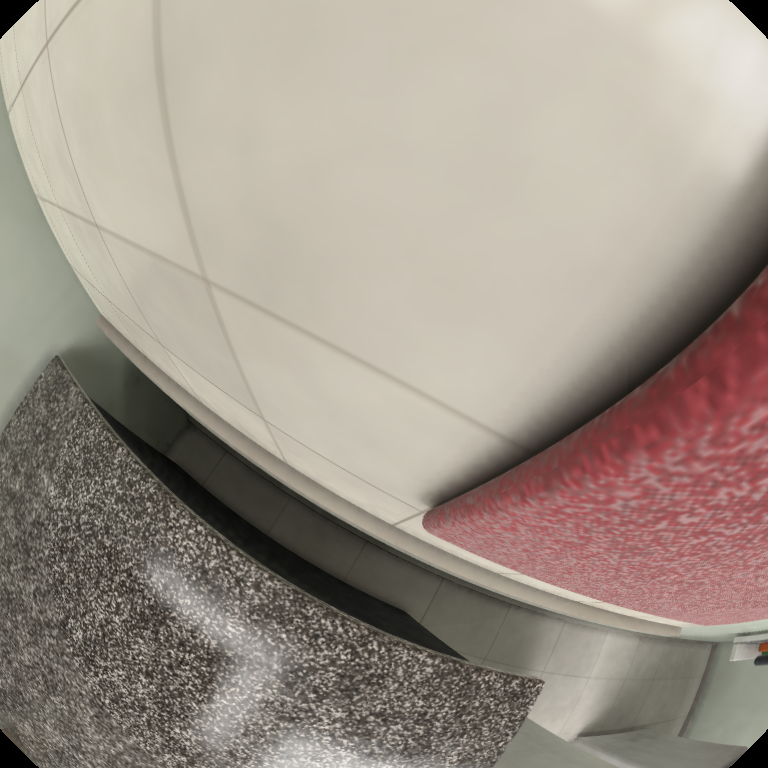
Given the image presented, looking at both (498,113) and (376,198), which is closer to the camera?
(498,113)

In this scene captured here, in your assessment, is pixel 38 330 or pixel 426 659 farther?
pixel 38 330

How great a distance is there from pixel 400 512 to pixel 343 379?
275 millimetres

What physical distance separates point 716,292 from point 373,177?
10.4 centimetres

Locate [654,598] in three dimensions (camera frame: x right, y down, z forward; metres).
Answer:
(0.252, 0.200, 0.160)

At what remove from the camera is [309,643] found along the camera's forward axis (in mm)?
377

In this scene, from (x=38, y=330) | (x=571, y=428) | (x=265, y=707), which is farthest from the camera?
(x=38, y=330)

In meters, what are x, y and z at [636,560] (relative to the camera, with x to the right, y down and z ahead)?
(0.145, 0.101, 0.116)

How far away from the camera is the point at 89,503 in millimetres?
400

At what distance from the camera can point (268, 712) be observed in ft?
0.94

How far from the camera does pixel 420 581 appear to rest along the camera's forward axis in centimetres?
120.7

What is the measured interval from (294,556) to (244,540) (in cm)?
44.8

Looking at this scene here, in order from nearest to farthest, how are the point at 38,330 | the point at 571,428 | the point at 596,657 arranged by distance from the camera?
the point at 571,428 < the point at 38,330 < the point at 596,657

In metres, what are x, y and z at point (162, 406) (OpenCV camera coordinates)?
(-1.003, 0.102, 1.160)

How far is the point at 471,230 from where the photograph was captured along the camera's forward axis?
7.8 centimetres

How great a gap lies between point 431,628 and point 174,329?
1484 millimetres

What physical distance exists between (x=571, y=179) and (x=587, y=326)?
4.5 cm

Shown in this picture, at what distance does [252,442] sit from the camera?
21.28 inches

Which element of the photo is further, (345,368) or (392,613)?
(392,613)

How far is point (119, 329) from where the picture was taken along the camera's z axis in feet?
1.90

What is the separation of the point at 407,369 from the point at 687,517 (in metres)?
0.14

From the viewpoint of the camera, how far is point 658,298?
6.0 centimetres

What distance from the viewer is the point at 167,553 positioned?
40.4 centimetres
